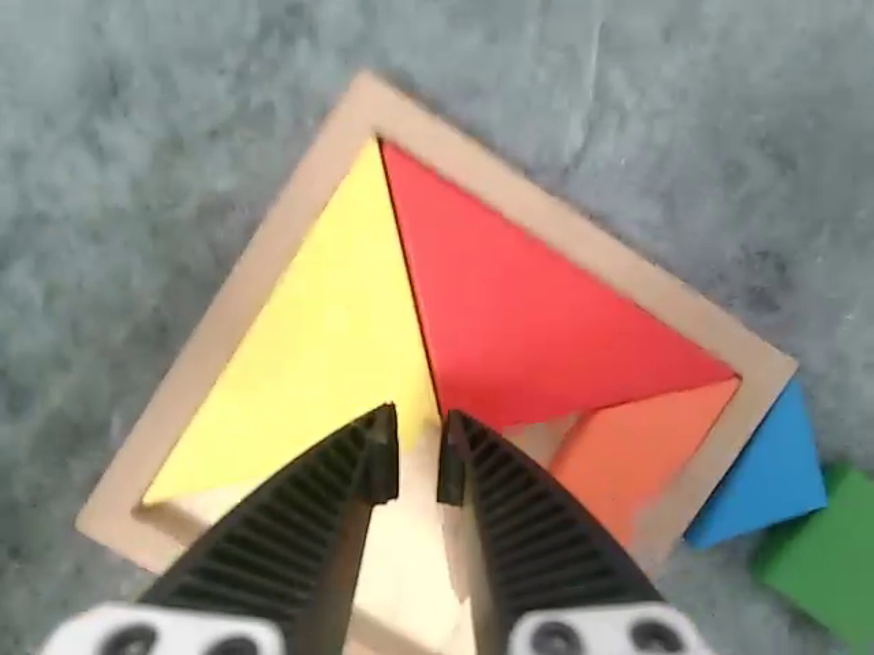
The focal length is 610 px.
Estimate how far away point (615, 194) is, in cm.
14.7
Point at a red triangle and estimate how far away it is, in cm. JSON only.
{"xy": [533, 341], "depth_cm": 13.8}
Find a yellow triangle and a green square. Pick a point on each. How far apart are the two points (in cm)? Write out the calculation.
Yellow triangle: pixel (332, 348), depth ≈ 13.7 cm
Green square: pixel (814, 558), depth ≈ 15.1 cm
Difference across the image ≈ 12.6 cm
Depth difference = 15.1 - 13.7 = 1.4 cm
Straight-line distance = sqrt(difference across the image^2 + depth difference^2) = sqrt(12.6^2 + 1.4^2) = 12.7 cm
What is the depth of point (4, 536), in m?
0.146
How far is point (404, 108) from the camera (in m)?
0.133
